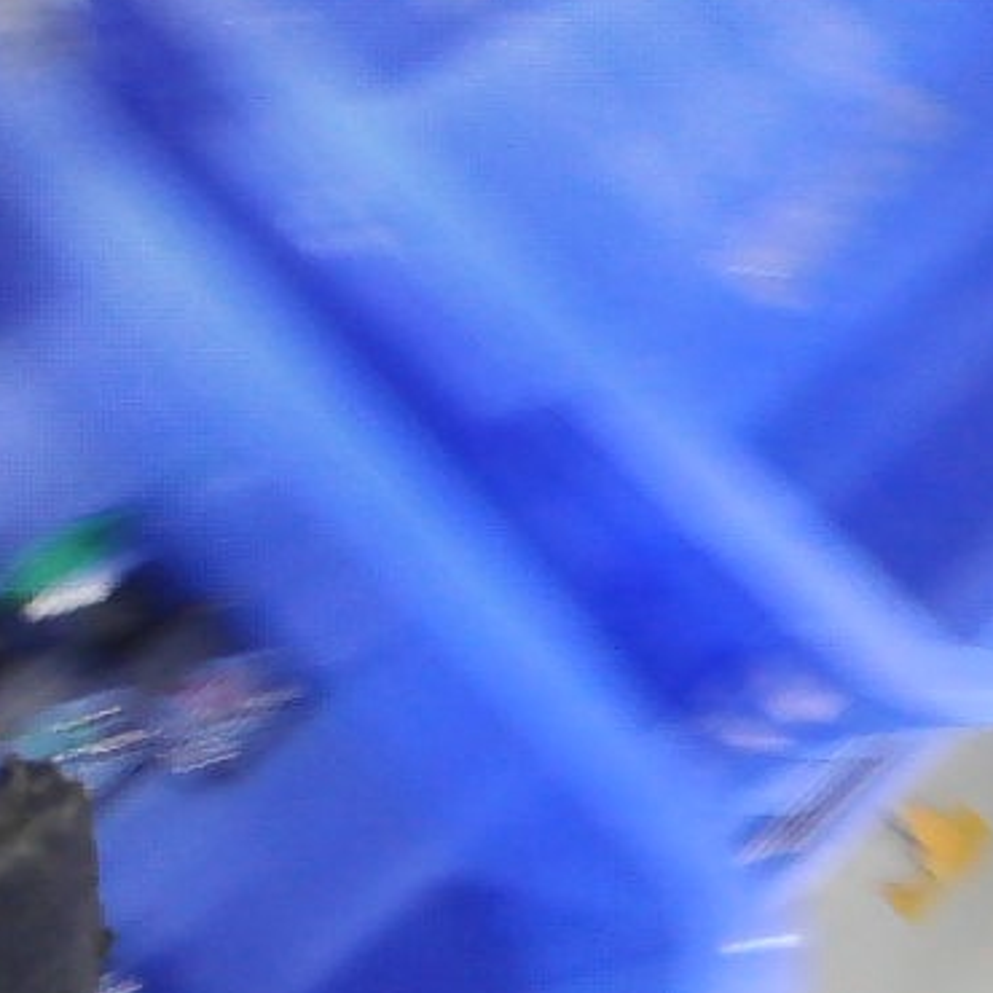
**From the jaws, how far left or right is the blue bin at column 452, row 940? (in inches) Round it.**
1 inch left

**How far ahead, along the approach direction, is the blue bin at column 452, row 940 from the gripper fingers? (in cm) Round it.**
21 centimeters

